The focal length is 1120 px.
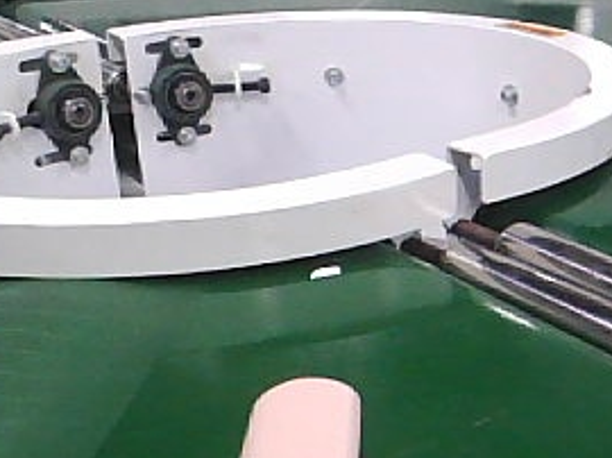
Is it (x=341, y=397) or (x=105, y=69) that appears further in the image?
(x=105, y=69)

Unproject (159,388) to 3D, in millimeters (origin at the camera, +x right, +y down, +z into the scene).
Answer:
(-67, 74, 520)

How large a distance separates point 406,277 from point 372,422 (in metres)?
0.157

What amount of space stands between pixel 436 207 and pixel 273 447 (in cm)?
33.2

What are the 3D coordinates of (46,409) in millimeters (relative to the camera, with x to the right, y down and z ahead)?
(-115, 81, 509)

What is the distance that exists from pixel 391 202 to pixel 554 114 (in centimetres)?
17.8

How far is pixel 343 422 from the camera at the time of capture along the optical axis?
372mm

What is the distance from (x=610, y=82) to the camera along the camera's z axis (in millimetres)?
846

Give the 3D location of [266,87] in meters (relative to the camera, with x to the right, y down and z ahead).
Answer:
(-0.039, -0.145, 1.166)

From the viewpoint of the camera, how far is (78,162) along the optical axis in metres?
1.105

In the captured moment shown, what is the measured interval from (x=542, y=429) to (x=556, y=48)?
0.582 m

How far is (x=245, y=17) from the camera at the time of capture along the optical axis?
1.176m

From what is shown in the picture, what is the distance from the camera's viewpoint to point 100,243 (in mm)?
624

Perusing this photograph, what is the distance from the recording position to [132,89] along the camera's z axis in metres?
1.130

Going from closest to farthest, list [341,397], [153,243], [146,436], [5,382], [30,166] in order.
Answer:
[341,397] < [146,436] < [5,382] < [153,243] < [30,166]

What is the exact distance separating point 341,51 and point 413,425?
73.2 centimetres

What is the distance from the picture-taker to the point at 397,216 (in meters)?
0.657

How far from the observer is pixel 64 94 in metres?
1.067

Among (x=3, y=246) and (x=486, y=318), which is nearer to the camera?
(x=486, y=318)

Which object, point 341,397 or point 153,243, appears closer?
point 341,397

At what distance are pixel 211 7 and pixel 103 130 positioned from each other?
45.9 centimetres

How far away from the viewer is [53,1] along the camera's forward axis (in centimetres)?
157.3

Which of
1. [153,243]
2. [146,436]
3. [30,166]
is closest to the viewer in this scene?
[146,436]
